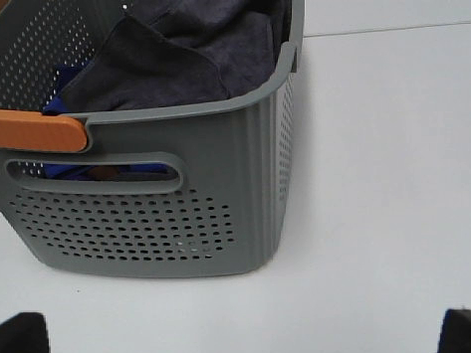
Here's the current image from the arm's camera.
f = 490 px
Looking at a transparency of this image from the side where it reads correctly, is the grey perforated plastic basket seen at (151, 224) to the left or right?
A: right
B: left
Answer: B: left
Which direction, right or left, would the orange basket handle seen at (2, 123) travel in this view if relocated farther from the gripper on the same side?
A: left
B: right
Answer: A: left
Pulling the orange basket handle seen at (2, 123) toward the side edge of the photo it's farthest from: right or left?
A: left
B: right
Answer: B: right
